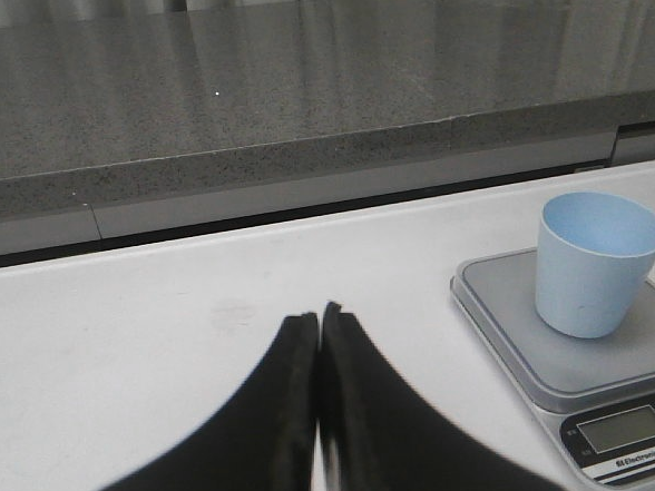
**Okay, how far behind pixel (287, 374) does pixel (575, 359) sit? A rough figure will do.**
285 mm

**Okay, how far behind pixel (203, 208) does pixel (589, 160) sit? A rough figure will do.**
93 mm

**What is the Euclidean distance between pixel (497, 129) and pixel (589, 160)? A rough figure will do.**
153 mm

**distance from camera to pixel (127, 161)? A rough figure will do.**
511 mm

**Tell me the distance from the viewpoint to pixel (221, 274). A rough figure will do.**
523 mm

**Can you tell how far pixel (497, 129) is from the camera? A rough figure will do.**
584 mm

